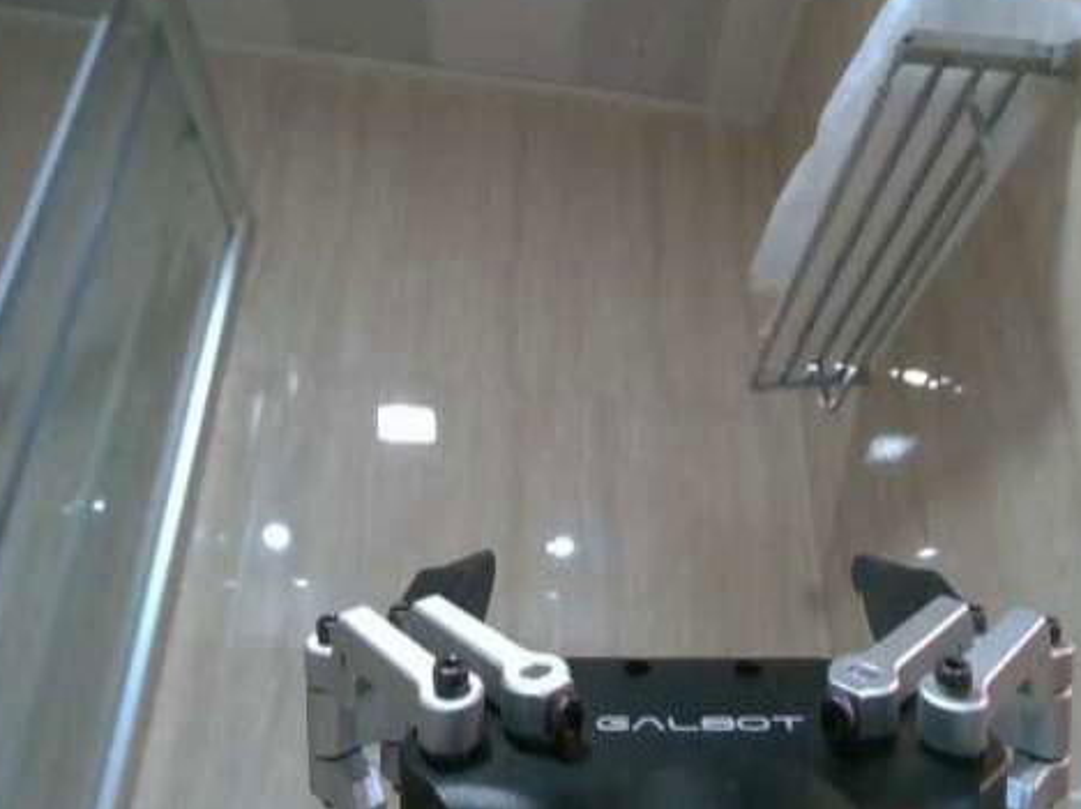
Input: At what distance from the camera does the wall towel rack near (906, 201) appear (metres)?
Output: Along the camera's viewing axis, the wall towel rack near (906, 201) is 0.930m out.
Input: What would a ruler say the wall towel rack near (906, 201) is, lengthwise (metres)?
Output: The estimate for the length of the wall towel rack near (906, 201) is 0.565m.
